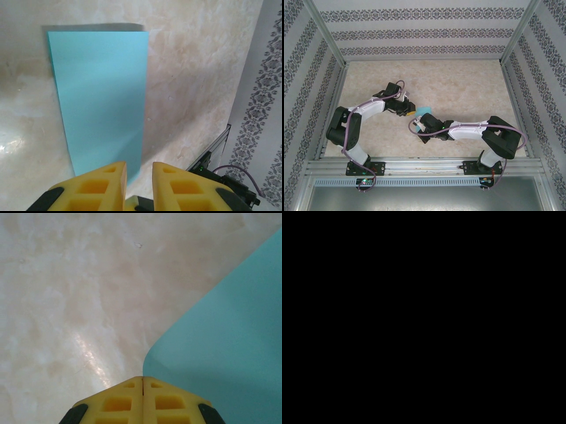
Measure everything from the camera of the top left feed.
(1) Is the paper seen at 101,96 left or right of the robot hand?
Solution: Left
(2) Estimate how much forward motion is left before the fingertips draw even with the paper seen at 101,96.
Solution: 8.1 centimetres
